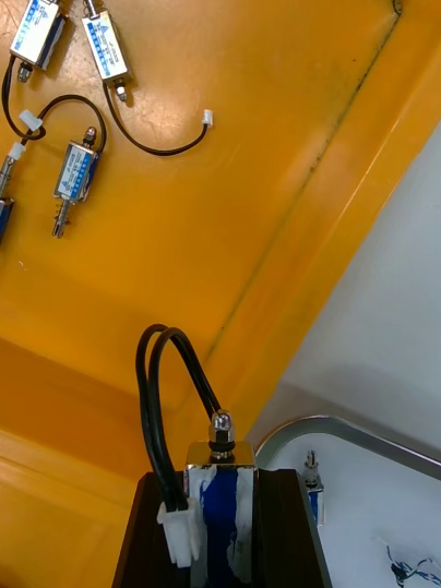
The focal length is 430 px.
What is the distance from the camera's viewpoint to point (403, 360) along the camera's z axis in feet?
0.899

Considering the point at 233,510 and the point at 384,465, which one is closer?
the point at 233,510

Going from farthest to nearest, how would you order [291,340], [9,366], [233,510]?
1. [9,366]
2. [291,340]
3. [233,510]

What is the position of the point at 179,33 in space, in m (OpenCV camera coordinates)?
(-0.021, -0.132, 0.213)

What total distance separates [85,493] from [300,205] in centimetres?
18.6

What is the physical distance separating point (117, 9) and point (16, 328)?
0.185 m

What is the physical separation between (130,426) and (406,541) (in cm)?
22.3

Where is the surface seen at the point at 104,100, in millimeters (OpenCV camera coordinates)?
(-61, -101, 220)

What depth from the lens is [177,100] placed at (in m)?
0.222

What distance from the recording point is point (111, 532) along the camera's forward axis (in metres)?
0.289

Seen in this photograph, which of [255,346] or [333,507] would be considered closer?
[255,346]

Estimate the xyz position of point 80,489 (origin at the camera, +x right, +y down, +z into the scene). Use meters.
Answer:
(-0.070, 0.097, 0.215)

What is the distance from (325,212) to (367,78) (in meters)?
0.085

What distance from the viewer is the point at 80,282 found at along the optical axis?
0.821ft

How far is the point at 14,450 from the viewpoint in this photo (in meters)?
0.207

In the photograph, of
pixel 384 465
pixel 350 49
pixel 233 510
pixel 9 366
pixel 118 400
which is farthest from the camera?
pixel 384 465

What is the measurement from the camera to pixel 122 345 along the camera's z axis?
0.263 metres

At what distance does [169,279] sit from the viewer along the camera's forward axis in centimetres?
25.1

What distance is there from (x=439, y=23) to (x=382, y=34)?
0.054m

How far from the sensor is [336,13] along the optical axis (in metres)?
0.212

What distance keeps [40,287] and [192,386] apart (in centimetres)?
10.9

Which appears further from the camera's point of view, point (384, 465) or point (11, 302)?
point (384, 465)

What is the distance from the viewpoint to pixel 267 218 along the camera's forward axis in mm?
242
